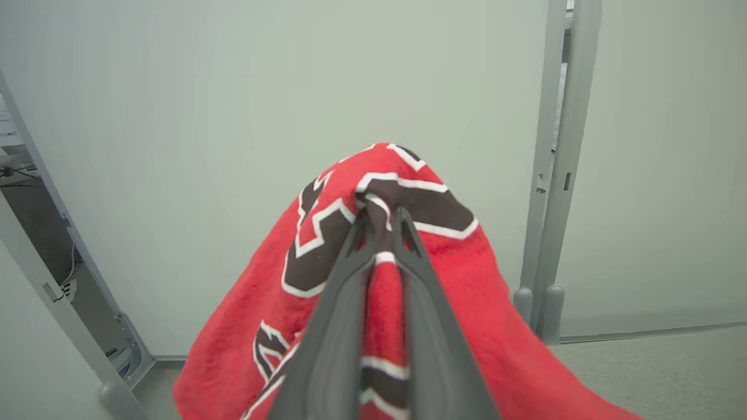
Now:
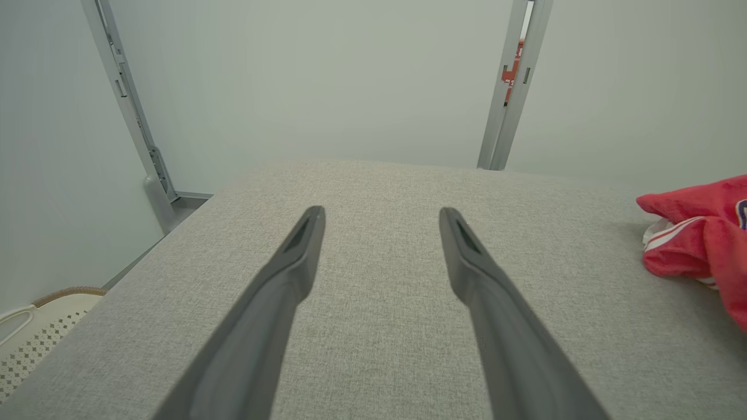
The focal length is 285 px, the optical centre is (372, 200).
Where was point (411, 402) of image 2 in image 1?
out of view
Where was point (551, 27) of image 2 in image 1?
[590, 126]
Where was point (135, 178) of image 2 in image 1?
[87, 393]
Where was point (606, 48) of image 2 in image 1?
[660, 138]
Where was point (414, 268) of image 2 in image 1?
out of view
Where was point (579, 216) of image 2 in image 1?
out of view
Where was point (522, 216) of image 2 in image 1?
out of view
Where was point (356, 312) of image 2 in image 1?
out of view
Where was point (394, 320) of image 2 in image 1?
out of view
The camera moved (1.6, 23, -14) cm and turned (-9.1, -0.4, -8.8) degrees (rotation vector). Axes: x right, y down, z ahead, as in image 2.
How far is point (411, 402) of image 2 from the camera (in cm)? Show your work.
In image 1: out of view, so can't triangulate
Depth by eye ≈ 17.8 cm
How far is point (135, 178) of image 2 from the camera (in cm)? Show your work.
In image 1: (87, 393)
Lens distortion: too large to triangulate
Depth by eye ≈ 63.1 cm
